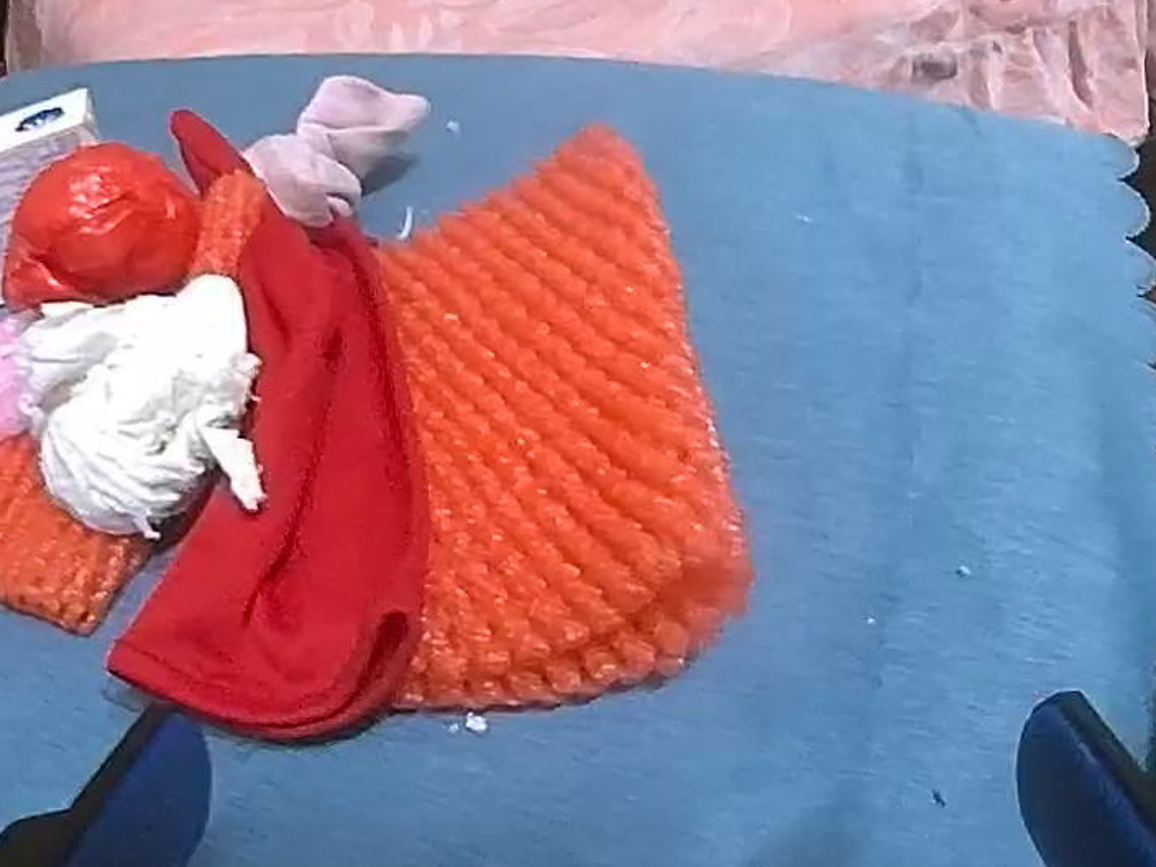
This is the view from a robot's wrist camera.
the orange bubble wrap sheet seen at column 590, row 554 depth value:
17.8 cm.
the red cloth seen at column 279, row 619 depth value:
18.0 cm.
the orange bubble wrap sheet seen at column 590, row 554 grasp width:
6.2 cm.
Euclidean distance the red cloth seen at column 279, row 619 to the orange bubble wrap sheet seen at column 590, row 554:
6.0 cm.
